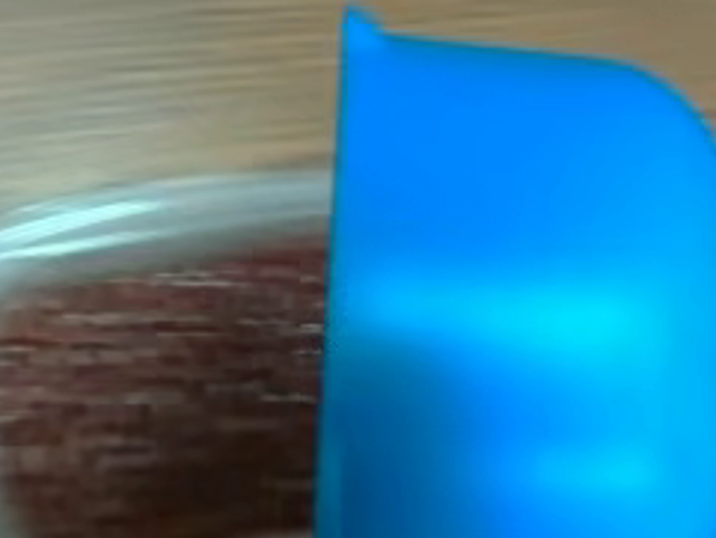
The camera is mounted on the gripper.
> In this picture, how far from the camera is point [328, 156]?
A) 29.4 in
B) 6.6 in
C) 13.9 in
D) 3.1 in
C
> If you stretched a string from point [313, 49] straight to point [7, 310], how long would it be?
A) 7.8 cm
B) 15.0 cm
B
